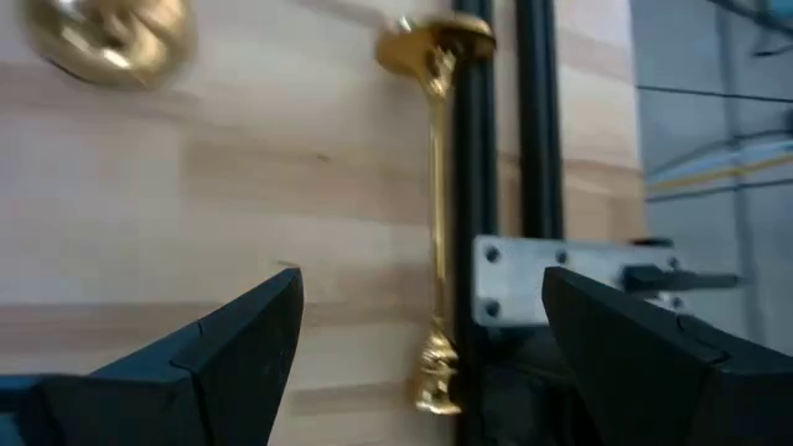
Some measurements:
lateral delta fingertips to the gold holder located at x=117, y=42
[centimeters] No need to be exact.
left by 14
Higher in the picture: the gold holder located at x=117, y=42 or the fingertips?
the gold holder located at x=117, y=42
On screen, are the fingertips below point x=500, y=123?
yes
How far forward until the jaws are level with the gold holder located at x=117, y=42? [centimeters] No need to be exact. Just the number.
10
